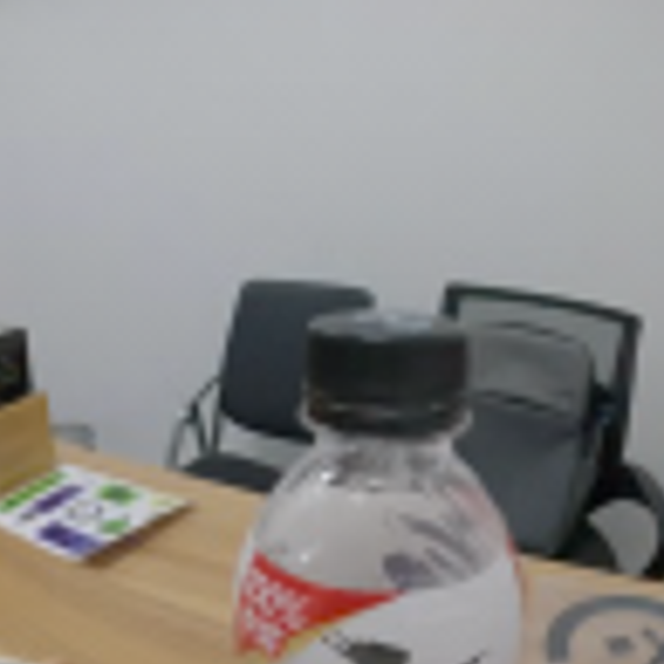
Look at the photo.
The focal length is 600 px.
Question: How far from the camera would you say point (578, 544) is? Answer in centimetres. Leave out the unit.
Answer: 107.7

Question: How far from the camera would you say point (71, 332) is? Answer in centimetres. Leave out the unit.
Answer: 211.1

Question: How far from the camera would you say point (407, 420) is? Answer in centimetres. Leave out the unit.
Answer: 8.8

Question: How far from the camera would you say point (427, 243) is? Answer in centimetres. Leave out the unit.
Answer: 158.5

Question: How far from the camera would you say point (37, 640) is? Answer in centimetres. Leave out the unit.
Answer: 34.9

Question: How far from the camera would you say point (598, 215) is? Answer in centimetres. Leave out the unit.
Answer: 140.3

